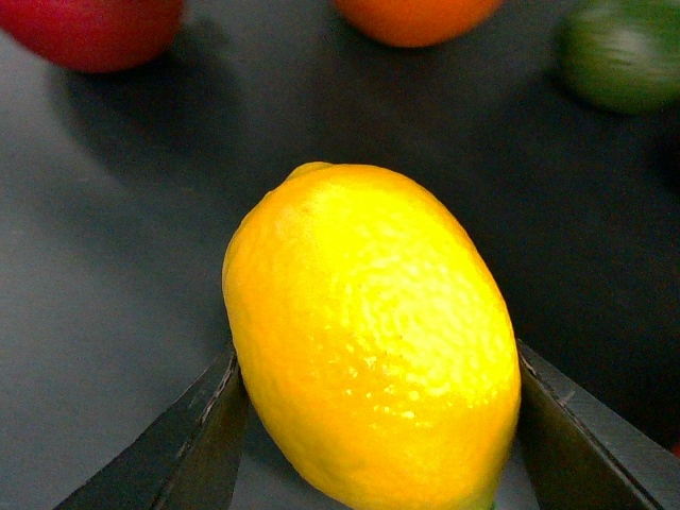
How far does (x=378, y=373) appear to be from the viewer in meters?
0.070

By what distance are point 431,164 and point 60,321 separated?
0.167 m

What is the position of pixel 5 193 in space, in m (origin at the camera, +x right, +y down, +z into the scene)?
(-0.136, -0.027, 0.170)

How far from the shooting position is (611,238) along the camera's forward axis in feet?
0.640

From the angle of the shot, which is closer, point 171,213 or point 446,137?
point 171,213

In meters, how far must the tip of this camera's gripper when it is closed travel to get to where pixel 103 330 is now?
0.113

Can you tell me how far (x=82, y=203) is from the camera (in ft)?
0.563

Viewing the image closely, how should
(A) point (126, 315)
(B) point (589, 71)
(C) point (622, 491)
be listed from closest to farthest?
(C) point (622, 491), (A) point (126, 315), (B) point (589, 71)

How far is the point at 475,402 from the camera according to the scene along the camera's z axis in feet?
0.239

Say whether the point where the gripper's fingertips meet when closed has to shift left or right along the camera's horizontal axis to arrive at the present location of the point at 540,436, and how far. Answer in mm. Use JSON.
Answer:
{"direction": "right", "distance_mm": 30}

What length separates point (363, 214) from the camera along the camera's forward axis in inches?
3.03

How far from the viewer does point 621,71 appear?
19.0 centimetres

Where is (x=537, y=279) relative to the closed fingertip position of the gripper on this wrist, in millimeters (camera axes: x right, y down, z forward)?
(79, -14, 84)

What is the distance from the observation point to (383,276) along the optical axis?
0.073m

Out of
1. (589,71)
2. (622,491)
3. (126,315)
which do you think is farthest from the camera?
(589,71)

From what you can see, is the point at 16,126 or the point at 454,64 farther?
the point at 454,64

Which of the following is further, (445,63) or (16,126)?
(445,63)

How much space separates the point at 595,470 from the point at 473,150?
0.526ft

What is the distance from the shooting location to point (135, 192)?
17.5 cm

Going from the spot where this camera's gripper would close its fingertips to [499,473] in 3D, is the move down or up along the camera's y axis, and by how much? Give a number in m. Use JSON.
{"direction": "down", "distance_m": 0.019}

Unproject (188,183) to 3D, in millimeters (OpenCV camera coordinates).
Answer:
(-64, -32, 178)

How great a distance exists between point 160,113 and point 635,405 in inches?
9.34

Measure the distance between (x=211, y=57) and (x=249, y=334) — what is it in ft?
0.551

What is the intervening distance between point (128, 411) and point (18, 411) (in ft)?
0.122

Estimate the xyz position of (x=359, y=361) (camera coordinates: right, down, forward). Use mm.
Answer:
(3, 17, 71)

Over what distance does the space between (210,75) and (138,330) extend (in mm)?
119

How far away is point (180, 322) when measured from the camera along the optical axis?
16.1cm
